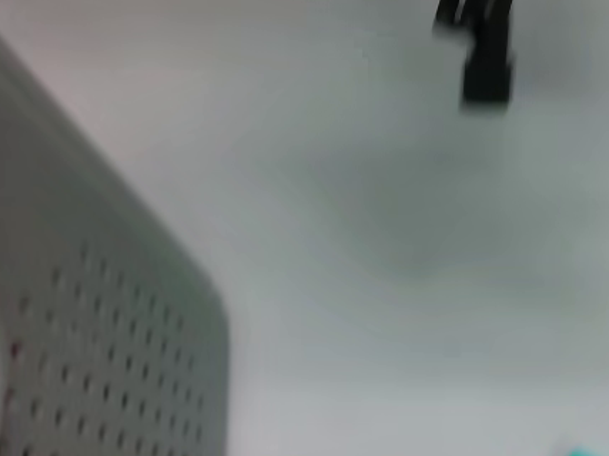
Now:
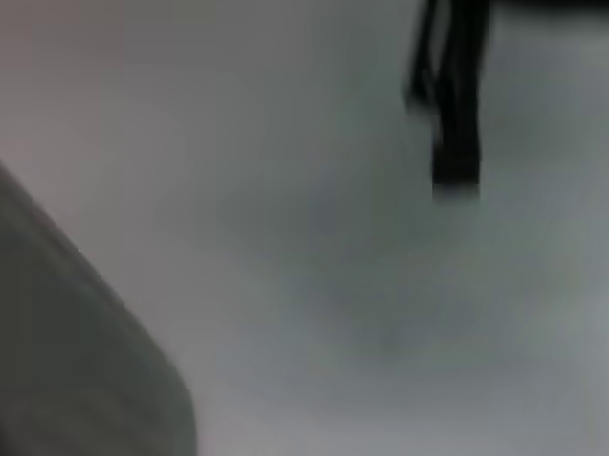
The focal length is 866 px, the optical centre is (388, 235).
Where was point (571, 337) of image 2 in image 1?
out of view
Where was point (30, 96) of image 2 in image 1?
[120, 39]
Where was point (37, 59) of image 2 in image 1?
[128, 4]
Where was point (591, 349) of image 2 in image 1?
out of view
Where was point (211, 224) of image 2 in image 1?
[278, 166]
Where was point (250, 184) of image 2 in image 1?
[317, 129]
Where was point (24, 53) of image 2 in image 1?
out of view
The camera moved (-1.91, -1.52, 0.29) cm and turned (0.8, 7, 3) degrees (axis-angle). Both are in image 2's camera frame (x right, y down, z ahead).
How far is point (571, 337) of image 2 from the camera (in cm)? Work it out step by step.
Same point in image 1: out of view, so can't triangulate
Estimated depth: about 31.2 cm
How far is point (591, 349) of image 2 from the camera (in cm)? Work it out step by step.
Same point in image 1: out of view, so can't triangulate
Estimated depth: about 31.0 cm
